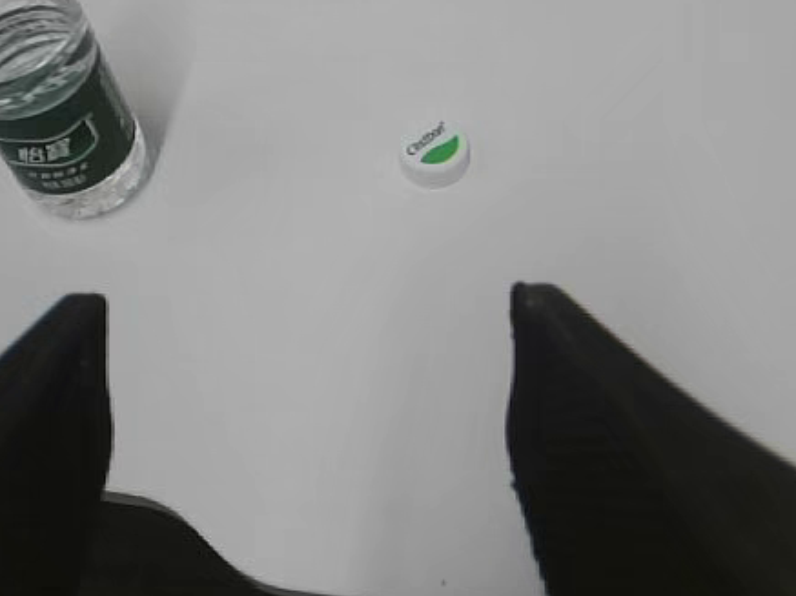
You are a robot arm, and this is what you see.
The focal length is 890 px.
> Depth check: which is nearer the camera, the small white cap at (x=436, y=152) or the bottle at (x=11, y=39)?
bottle
> Is the breadth of the small white cap at (x=436, y=152) smaller than 2 in?
Yep
> Calculate the distance from the small white cap at (x=436, y=152) to the bottle at (x=11, y=39). Report lengths in inches.
7.0
